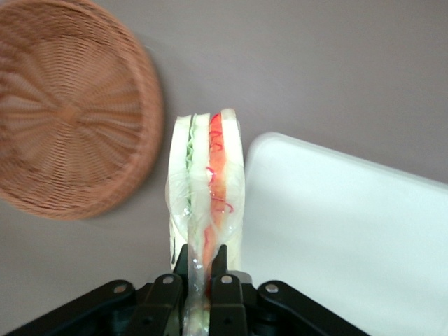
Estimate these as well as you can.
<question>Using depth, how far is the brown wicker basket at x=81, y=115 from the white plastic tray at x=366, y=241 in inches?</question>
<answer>18.1 in.</answer>
